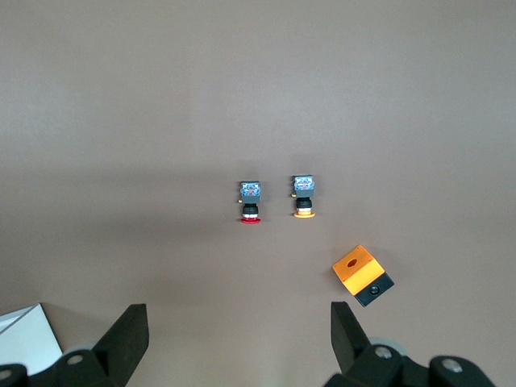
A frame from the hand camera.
TCP correction for the yellow button @ <304, 197> - right: 9.6 cm; up: 0.6 cm
finger-to-red button @ <251, 201> gap - 40.3 cm
the yellow button @ <304, 197> forward separation from the jaw tips along the gripper's pointing direction - 41.2 cm
